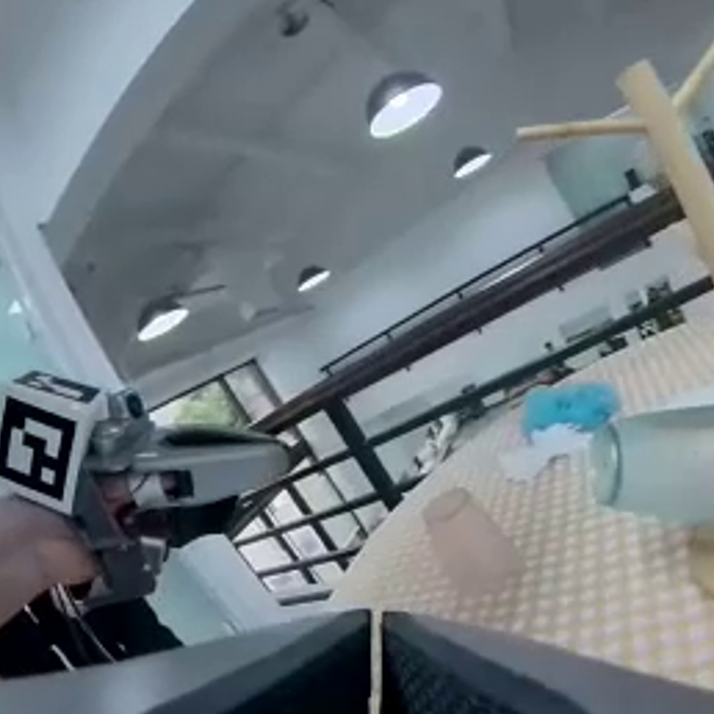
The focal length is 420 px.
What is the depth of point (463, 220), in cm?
584.4
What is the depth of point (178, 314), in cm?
370.1
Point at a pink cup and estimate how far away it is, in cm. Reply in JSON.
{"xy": [471, 543], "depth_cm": 41.2}
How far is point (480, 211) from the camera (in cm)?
571.7
